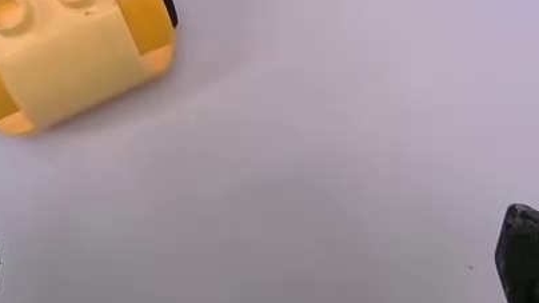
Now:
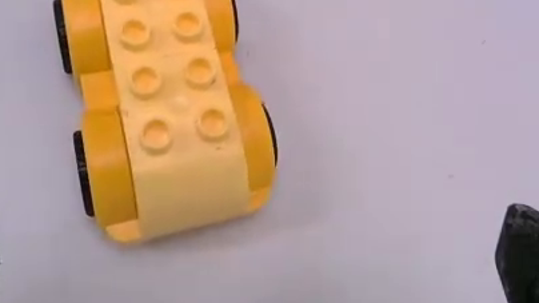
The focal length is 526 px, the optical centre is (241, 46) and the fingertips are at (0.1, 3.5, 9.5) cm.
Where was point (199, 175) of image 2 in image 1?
[73, 48]
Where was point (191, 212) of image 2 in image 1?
[80, 90]
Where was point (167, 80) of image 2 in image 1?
out of view
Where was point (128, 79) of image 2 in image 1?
out of view
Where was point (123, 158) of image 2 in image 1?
out of view
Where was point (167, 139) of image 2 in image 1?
[21, 15]
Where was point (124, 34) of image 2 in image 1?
out of view
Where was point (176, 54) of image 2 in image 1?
out of view
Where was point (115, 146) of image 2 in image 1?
out of view
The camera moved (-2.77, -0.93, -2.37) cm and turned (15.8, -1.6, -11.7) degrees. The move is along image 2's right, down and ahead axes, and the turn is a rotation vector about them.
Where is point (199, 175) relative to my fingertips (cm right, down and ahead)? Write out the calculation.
Match in image 1: (73, 48)
Lens distortion: small
With the camera's turn undone = (73, 48) rotated by (-15.8, 1.6, 11.7) degrees = (72, 161)
Shift in x = 72 - 199 = -127 px
Pixels from centre = 72 - 241 = -169 px
Depth = (focal length * move right - pixels from centre * move ahead) / shift = (526 * (-2.77) - (-169) * (-2.37)) / (-127) = (-1457.02 - 400.53) / (-127) = -1857.55 / (-127) = 14.6 cm
Right of the camera = (x - centre x) * depth / focal length = (199 - 241) * 14.6 / 526 = -1.2 cm
Down from the camera = (y - centre y) * depth / focal length = (175 - 46) * 14.6 / 526 = 3.6 cm
Offset = (right, down, depth) - fingertips = (-1.2, 3.6, 14.6) - (0.1, 3.5, 9.5) = (-1.3, 0.1, 5.1) cm
Between the fingers? no
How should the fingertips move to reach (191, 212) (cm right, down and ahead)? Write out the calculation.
Match in image 1: (80, 90)
Lens distortion: small
With the camera's turn undone = (80, 90) rotated by (-15.8, 1.6, 11.7) degrees = (67, 206)
Shift in x = 67 - 191 = -124 px
Pixels from centre = 67 - 241 = -174 px
Depth = (focal length * move right - pixels from centre * move ahead) / shift = (526 * (-2.77) - (-174) * (-2.37)) / (-124) = (-1457.02 - 412.38) / (-124) = -1869.4 / (-124) = 15.1 cm
Right of the camera = (x - centre x) * depth / focal length = (191 - 241) * 15.1 / 526 = -1.4 cm
Down from the camera = (y - centre y) * depth / focal length = (212 - 46) * 15.1 / 526 = 4.8 cm
Offset = (right, down, depth) - fingertips = (-1.4, 4.8, 15.1) - (0.1, 3.5, 9.5) = (-1.5, 1.3, 5.6) cm
Between the fingers? no
